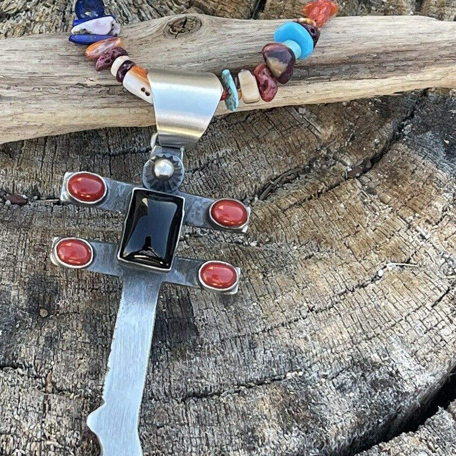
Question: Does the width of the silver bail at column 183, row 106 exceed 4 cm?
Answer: No.

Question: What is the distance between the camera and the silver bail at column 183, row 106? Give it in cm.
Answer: 21.7 cm.

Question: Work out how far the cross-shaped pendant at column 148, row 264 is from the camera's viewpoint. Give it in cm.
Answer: 20.9 cm.

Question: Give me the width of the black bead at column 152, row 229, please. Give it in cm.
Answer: 1.1 cm.

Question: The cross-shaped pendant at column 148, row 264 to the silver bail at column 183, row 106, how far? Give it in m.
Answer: 0.035 m.

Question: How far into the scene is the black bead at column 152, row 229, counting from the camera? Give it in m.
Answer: 0.211 m.

